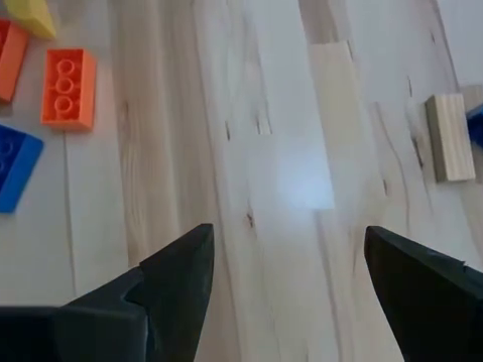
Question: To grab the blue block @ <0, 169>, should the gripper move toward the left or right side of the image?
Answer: left

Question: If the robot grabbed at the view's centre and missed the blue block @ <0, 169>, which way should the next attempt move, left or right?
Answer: left

